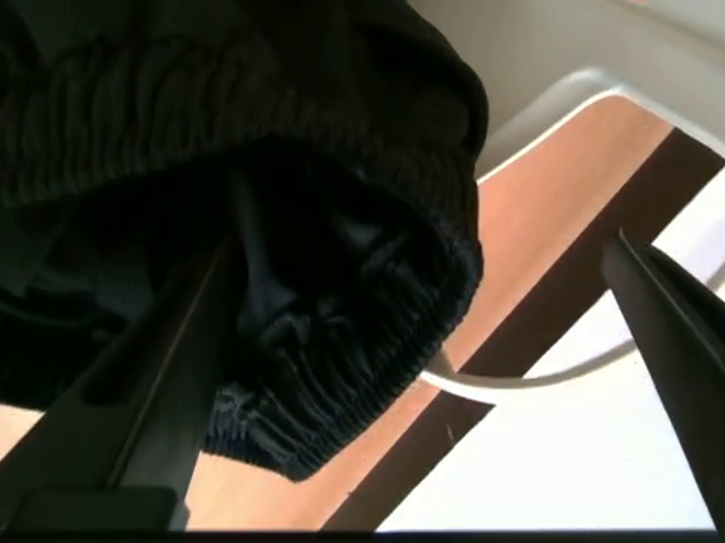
Question: Pixel 592,145 or pixel 678,498, farther from camera?
A. pixel 678,498
B. pixel 592,145
Answer: B. pixel 592,145

Question: Which is more close to camera, pixel 550,210 or pixel 361,472?
A. pixel 361,472
B. pixel 550,210
Answer: B. pixel 550,210

Question: which one is more distant pixel 681,145 or pixel 404,417
A. pixel 681,145
B. pixel 404,417
Answer: B. pixel 404,417

Question: need distance pixel 361,472 to pixel 681,145
A. 108.6 centimeters
B. 66.2 centimeters
Answer: B. 66.2 centimeters

Question: what is distance of pixel 561,174 to the camera
A. 57.8 centimeters
B. 123.9 centimeters
C. 27.0 centimeters
Answer: A. 57.8 centimeters

Question: Q: distance between pixel 592,145 and pixel 404,417?
A. 90.9 centimeters
B. 48.3 centimeters
Answer: B. 48.3 centimeters

Question: what's the real distance pixel 678,498 to pixel 561,174
A. 16.9 centimeters
B. 7.9 centimeters
C. 36.1 centimeters
Answer: C. 36.1 centimeters

